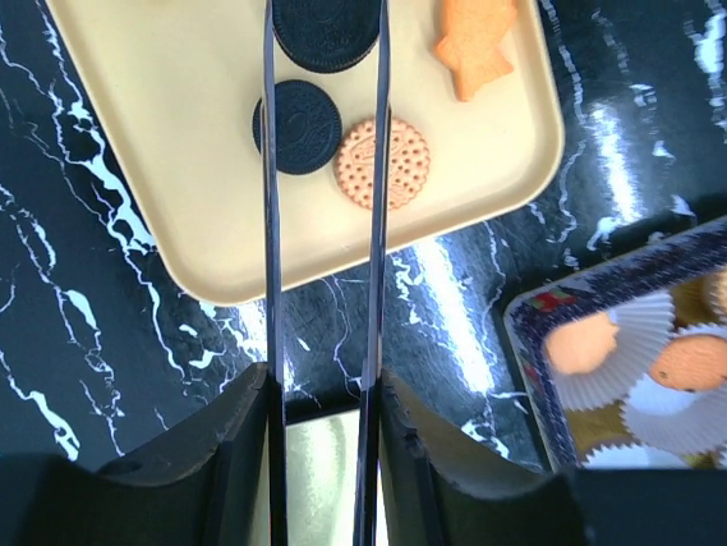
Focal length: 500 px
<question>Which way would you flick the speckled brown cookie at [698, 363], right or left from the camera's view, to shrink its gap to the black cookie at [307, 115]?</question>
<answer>left</answer>
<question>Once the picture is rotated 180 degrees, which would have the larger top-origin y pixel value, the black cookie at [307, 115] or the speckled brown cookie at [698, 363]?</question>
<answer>the black cookie</answer>
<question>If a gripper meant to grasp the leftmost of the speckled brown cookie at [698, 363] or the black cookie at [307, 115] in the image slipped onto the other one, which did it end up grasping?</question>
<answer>the speckled brown cookie</answer>
